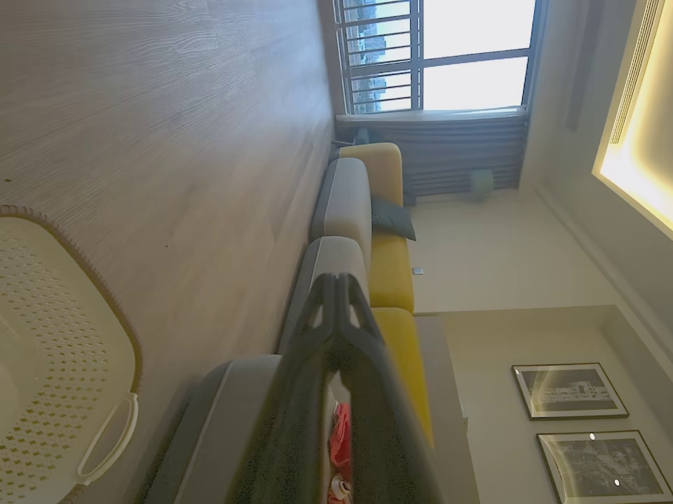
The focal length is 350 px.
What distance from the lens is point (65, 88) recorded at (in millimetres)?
559

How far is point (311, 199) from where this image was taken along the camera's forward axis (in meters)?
2.356

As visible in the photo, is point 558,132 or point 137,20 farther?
point 558,132

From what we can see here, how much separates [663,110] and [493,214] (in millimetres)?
1718

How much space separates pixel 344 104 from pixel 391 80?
0.658 m

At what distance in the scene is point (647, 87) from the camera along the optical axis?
278.4 centimetres

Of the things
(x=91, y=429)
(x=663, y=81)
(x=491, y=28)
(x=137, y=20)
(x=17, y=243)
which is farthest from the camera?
(x=491, y=28)

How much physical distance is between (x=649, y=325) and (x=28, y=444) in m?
3.317

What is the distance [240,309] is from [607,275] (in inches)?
123.70

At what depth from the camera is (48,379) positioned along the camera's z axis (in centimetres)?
47.2

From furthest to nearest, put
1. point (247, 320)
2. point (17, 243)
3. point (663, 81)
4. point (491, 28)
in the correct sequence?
point (491, 28) > point (663, 81) > point (247, 320) > point (17, 243)

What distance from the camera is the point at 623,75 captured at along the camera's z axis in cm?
280.4

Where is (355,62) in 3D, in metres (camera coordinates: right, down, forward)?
(0.212, -2.136, 3.765)

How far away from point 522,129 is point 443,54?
50.39 inches

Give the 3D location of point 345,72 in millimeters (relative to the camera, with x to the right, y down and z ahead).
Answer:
(93, -2019, 3762)

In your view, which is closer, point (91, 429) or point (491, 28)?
point (91, 429)

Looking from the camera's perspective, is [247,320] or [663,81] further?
[663,81]

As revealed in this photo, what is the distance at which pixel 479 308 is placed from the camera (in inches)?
107.55

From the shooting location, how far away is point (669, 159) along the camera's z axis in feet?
8.682

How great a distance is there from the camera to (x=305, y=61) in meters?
2.412

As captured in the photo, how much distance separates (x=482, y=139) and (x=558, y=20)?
1363mm

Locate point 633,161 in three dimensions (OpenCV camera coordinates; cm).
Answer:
(278.5, -85.2, 304.2)

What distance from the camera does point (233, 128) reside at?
119.4 centimetres
